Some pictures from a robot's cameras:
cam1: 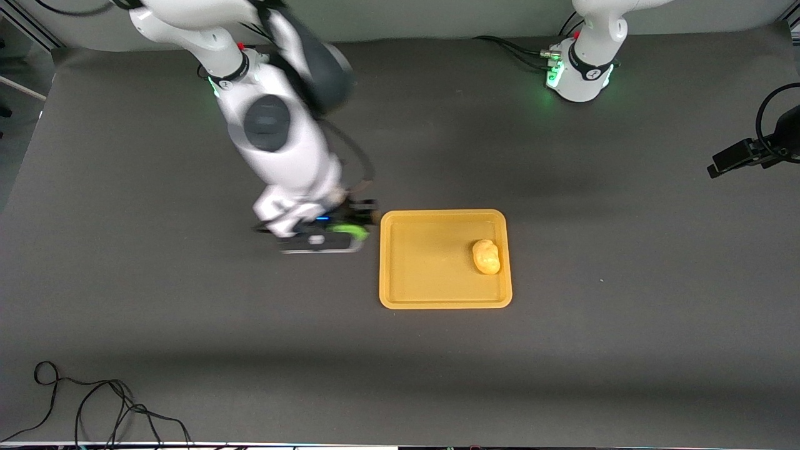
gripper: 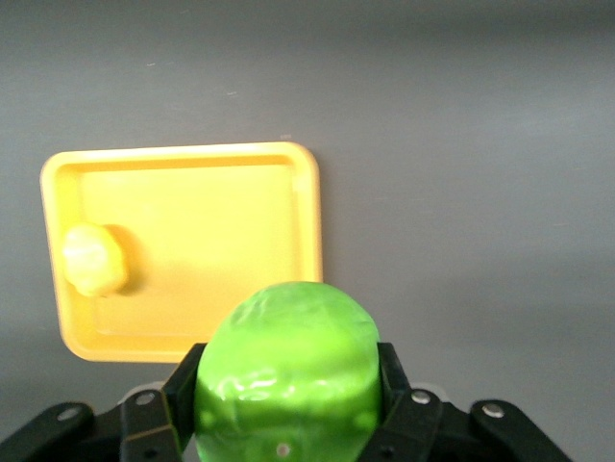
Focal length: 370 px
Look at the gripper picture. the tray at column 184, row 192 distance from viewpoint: 0.46 meters.
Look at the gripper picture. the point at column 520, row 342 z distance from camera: 0.45 meters.
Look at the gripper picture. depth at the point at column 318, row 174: 0.44 meters.
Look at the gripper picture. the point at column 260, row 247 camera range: 0.46 meters.
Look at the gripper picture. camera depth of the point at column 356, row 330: 0.15 meters.
